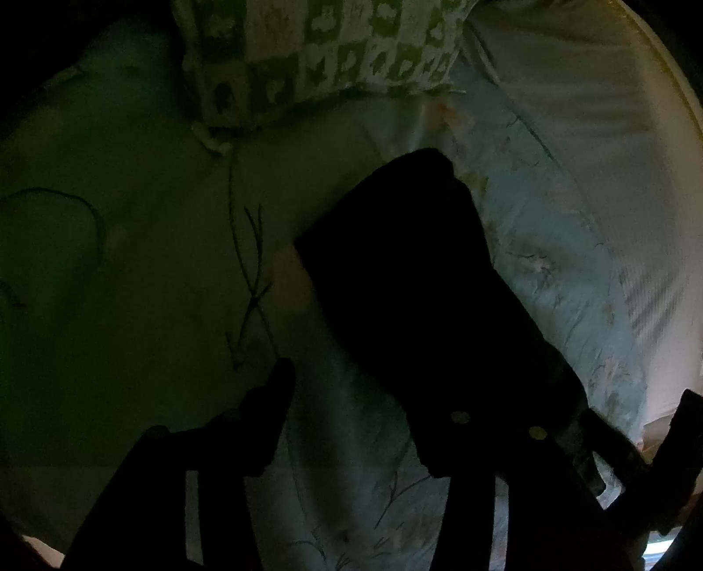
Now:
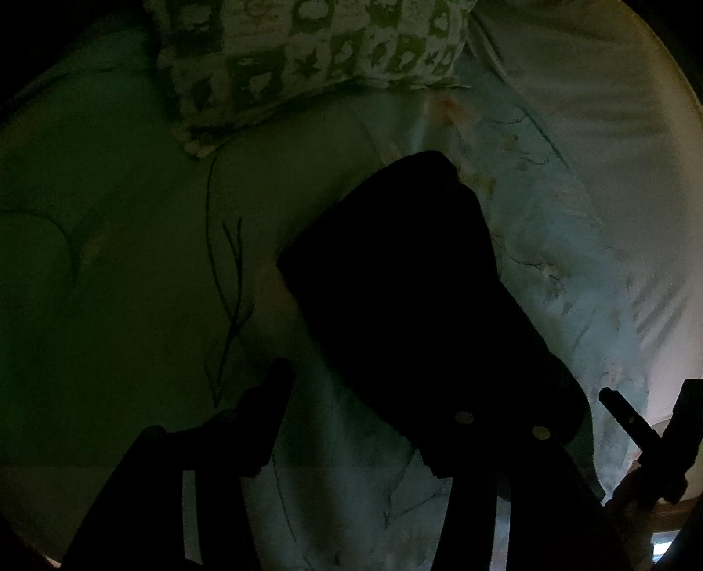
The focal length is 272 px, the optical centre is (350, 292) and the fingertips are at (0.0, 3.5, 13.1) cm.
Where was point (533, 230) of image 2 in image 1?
[525, 226]
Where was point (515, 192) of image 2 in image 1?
[508, 190]
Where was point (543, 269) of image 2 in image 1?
[535, 261]
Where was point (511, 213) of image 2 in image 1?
[504, 209]
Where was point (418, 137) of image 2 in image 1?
[417, 138]
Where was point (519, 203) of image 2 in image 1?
[512, 200]
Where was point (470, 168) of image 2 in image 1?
[464, 167]
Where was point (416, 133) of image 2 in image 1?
[414, 134]
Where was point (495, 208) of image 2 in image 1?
[488, 204]
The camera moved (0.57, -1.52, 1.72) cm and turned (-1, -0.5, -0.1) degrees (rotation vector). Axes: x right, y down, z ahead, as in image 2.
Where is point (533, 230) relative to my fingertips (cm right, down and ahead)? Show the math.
Match in image 1: (525, 226)
Lens distortion: too large to triangulate
Depth by eye ≈ 25.3 cm
Right of the camera ≈ 21.0 cm
Down from the camera ≈ -7.1 cm
From the fingertips = (right, down, depth) − fingertips = (21.0, -7.1, 25.3) − (0.0, 3.5, 13.1) = (21.0, -10.6, 12.2) cm
Would the fingertips close on that exact spot? no
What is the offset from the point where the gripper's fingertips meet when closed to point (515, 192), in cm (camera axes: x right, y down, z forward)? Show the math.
Match in image 1: (508, 190)
Lens distortion: too large to triangulate
Depth by eye ≈ 25.0 cm
Right of the camera ≈ 18.8 cm
Down from the camera ≈ -11.4 cm
From the fingertips = (right, down, depth) − fingertips = (18.8, -11.4, 25.0) − (0.0, 3.5, 13.1) = (18.8, -14.9, 11.9) cm
Would the fingertips close on that exact spot? no
